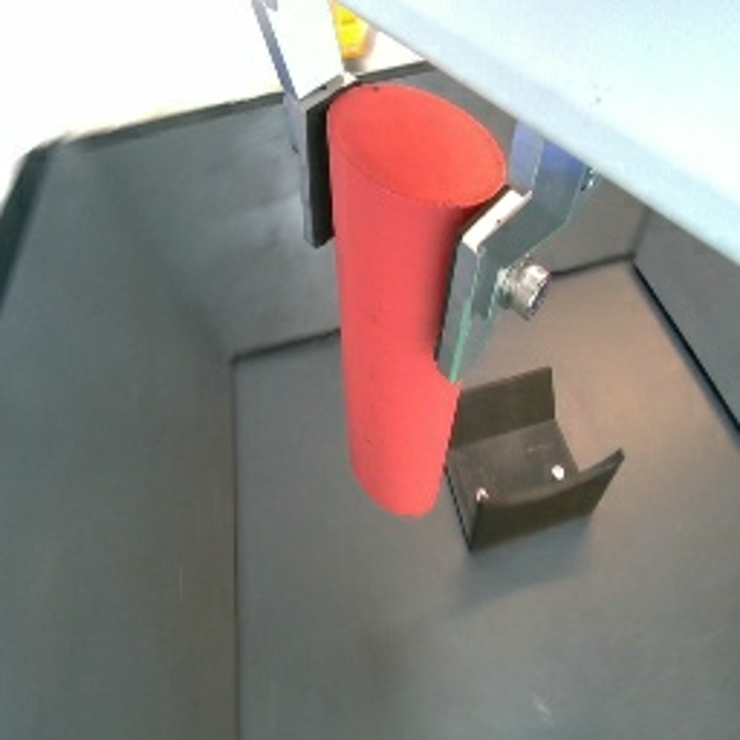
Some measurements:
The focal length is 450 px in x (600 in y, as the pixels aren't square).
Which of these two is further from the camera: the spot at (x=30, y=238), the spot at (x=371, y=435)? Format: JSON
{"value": "spot at (x=30, y=238)"}

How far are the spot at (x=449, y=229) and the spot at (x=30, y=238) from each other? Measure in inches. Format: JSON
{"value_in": 16.2}

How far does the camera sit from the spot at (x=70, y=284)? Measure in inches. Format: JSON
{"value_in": 15.8}

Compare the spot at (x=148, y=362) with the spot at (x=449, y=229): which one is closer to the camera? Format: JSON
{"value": "spot at (x=449, y=229)"}

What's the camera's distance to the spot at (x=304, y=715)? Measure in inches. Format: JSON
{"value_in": 13.8}

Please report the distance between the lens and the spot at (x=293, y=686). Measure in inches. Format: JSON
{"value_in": 14.2}

